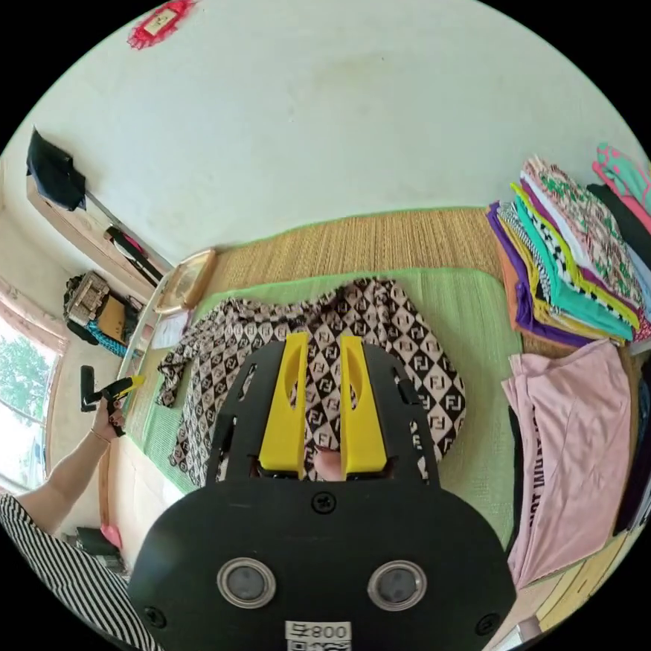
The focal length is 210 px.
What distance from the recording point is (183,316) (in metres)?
0.944

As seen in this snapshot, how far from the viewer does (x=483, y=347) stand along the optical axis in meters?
0.414

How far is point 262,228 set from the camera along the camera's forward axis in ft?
3.071

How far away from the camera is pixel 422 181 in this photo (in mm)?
617

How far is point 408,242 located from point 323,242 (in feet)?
1.079

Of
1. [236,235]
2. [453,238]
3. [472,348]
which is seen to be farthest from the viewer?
[236,235]

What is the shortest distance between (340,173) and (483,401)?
0.836 m

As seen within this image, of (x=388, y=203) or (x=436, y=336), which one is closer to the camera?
(x=436, y=336)

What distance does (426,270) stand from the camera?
573 millimetres

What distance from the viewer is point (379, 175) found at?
2.095 ft

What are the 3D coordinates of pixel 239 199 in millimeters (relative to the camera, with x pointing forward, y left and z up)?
(790, 378, 568)

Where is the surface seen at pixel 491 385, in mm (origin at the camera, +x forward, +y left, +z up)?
(365, -375, -127)

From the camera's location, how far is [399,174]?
618 millimetres

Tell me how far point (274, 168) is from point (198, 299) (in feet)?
2.297

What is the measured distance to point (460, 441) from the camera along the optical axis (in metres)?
0.338

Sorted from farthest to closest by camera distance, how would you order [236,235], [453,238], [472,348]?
1. [236,235]
2. [453,238]
3. [472,348]

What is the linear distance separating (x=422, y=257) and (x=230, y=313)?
28.14 inches

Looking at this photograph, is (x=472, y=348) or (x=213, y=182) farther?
(x=213, y=182)

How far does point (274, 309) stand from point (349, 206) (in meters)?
0.515

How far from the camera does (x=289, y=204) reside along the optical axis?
805 mm

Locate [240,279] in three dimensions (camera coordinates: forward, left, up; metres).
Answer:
(0.898, 0.387, 0.216)

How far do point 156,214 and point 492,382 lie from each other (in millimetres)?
1584
